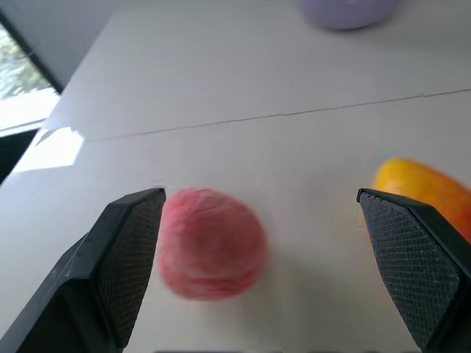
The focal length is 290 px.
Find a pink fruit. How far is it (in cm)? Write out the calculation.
Pixel: (212, 243)
Opposite edges: (209, 300), (215, 190)
Size in pixels = sqrt((215 - 209)^2 + (300 - 190)^2) = 110 px
Real size: about 5.8 cm
Depth = focal length * real size / size in pixels = 290 * 5.8 / 110 = 15.3 cm
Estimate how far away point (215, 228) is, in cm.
14.5
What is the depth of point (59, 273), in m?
0.058
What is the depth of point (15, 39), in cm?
87.8
